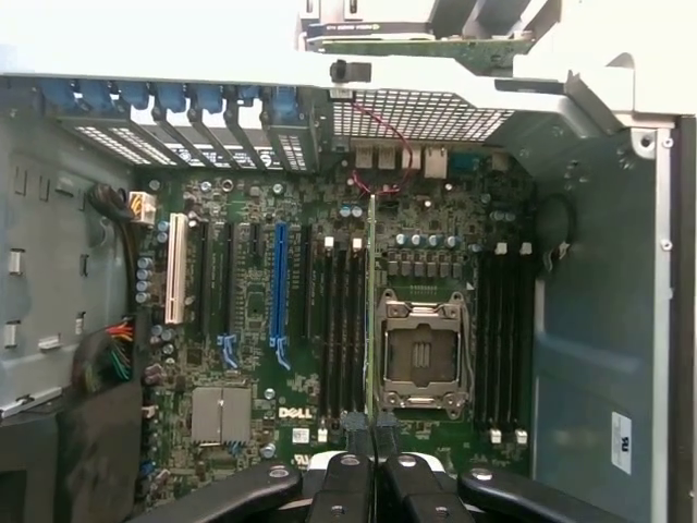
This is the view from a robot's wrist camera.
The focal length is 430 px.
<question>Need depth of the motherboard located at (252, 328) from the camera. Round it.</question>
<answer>It's 34 cm away.</answer>
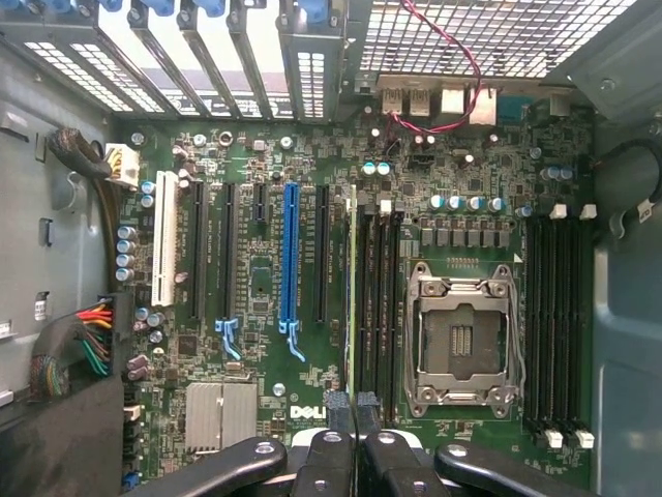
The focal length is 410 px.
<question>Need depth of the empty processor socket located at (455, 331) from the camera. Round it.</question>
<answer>It's 27 cm away.</answer>
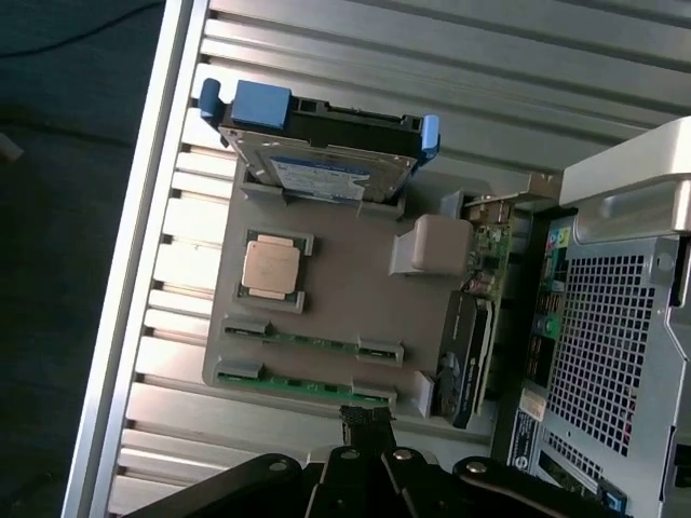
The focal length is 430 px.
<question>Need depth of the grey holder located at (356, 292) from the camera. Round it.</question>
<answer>It's 36 cm away.</answer>
